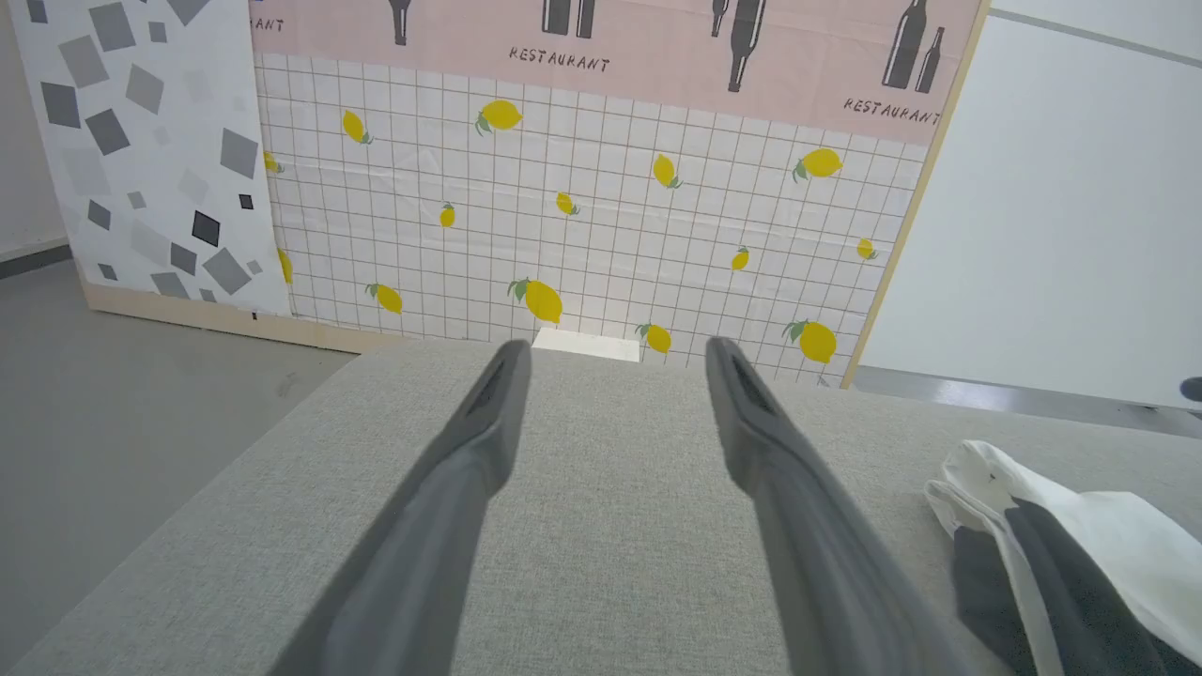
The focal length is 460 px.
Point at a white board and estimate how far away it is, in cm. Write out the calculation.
Position in the image: (1045, 292)
Edge pixels: (1029, 387), (1080, 38)
Apparent size = sqrt((1080 - 1029)^2 + (387 - 38)^2) = 353 px
True size: about 82.9 cm
Depth = focal length * true size / apparent size = 460 * 82.9 / 353 = 108.0 cm
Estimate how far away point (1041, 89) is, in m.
0.911
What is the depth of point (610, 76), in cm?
81.9
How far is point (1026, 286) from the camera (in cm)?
108.1
